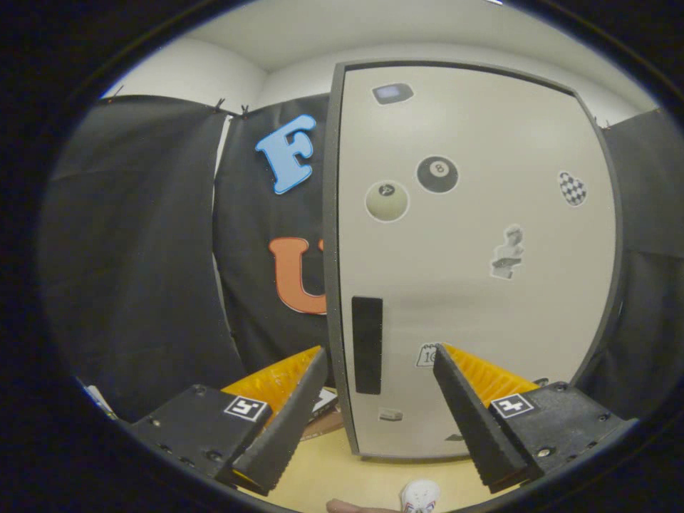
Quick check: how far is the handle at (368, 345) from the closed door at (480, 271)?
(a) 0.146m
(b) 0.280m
a
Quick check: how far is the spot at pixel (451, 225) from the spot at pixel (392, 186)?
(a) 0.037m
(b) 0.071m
b
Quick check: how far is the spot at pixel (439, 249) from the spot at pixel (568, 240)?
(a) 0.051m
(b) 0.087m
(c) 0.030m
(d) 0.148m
d
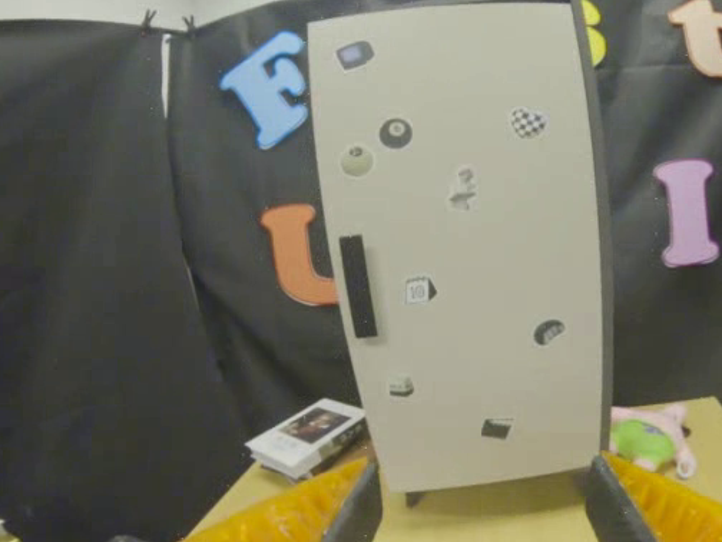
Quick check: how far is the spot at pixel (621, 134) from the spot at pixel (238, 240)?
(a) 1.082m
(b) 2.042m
a
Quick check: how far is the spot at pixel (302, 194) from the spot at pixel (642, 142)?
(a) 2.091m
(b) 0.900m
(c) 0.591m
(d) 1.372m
b
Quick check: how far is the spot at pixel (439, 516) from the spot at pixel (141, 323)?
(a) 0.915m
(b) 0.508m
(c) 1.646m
a
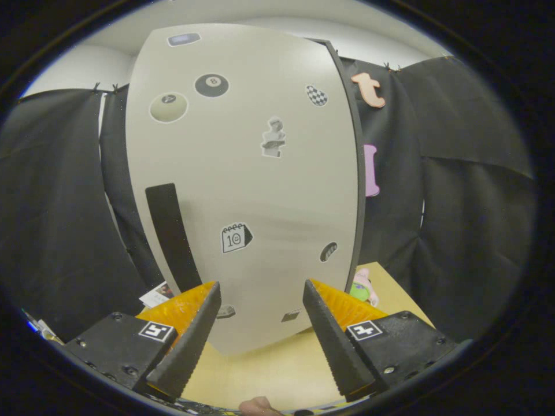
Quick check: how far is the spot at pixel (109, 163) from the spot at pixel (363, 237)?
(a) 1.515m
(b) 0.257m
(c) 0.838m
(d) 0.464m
a
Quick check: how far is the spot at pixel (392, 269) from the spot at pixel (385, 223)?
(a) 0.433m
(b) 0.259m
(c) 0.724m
a
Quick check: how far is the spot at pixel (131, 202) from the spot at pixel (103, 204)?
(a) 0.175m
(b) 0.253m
a
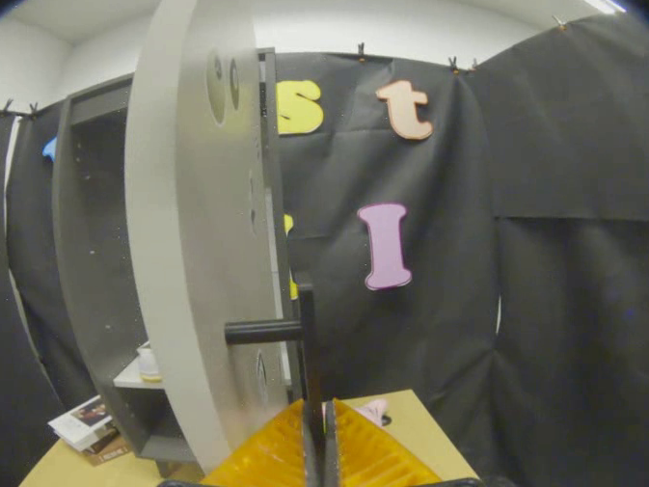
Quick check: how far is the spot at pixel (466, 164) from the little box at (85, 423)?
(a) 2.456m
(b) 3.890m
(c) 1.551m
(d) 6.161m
c
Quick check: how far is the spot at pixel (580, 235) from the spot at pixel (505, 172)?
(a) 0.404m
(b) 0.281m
a
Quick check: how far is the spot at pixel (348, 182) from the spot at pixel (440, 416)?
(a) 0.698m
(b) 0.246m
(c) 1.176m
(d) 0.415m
c
